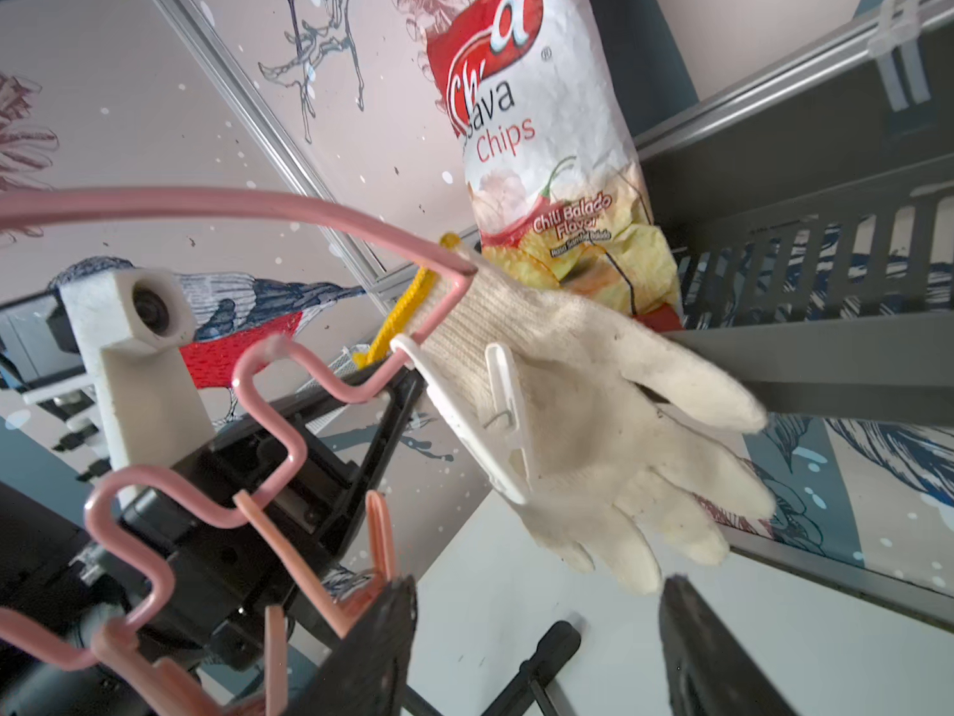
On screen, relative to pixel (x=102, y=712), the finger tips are higher.
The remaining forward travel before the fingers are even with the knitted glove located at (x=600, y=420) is 0.105 meters.
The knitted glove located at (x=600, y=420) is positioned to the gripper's right.
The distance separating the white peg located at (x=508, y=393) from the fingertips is 0.091 meters.
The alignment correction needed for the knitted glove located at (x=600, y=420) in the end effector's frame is 0.030 meters right and 0.032 meters down.
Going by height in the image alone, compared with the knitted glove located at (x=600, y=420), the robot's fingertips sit lower.
